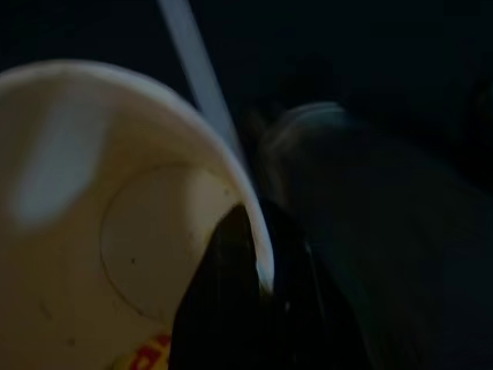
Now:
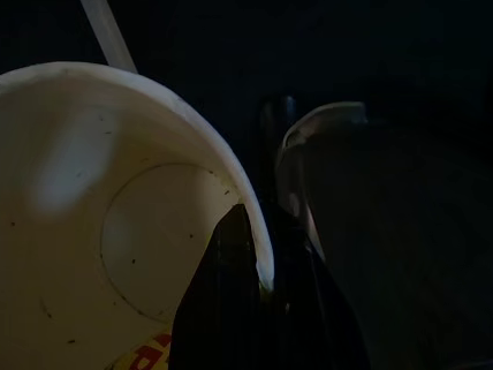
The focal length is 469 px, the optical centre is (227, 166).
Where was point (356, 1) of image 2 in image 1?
[442, 8]
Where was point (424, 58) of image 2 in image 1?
out of view
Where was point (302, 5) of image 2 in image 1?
[388, 10]
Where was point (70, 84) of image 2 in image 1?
on the gripper
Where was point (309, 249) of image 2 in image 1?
on the gripper
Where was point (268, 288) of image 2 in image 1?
on the gripper
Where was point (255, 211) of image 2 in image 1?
on the gripper
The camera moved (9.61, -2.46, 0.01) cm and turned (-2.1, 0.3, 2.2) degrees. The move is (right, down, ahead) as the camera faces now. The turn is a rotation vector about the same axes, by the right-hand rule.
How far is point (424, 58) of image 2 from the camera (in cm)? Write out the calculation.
Same point in image 1: out of view, so can't triangulate
Depth by eye ≈ 56.6 cm
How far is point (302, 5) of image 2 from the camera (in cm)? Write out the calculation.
Same point in image 1: (388, 10)
Lens distortion: small
Corrected for the turn = (388, 10) rotated by (2.1, -0.3, -2.2) degrees = (381, -15)
Disparity in x = 381 - 302 = 79 px
Pixels from centre = 381 - 227 = 154 px
Depth = (focal length × move right - pixels from centre × move ahead) / disparity = (469 × 9.61 - 154 × 0.01) / 79 = (4507.09 - 1.54) / 79 = 4505.55 / 79 = 57.0 cm
